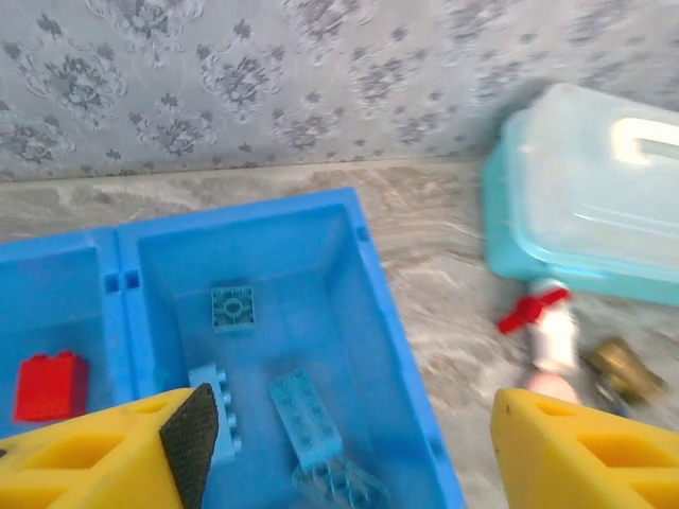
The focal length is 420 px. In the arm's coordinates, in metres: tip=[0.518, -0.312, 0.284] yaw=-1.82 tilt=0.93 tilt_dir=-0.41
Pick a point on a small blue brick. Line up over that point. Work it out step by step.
Small blue brick: pixel (310, 426)
Spot straight below the gripper: (279, 448)
Offset right in the picture: about 0.018 m
Offset up in the picture: about 0.013 m
Picture right, in the arm's axes = (cos(yaw), sin(yaw)) = (cos(-1.82), sin(-1.82)) = (-0.247, -0.969)
Picture up, in the arm's axes = (-sin(yaw), cos(yaw)) = (0.969, -0.247)
Move = offset right * picture right + offset up * picture up = 0.018 * (-0.247, -0.969) + 0.013 * (0.969, -0.247) = (0.008, -0.021) m
Target = tip + move = (0.518, -0.312) + (0.008, -0.021) = (0.526, -0.333) m
Length of the move = sqrt(0.008^2 + (-0.021)^2) = 0.022 m
Lined up before moving (within 0.02 m)? 0.022 >= 0.02, so no
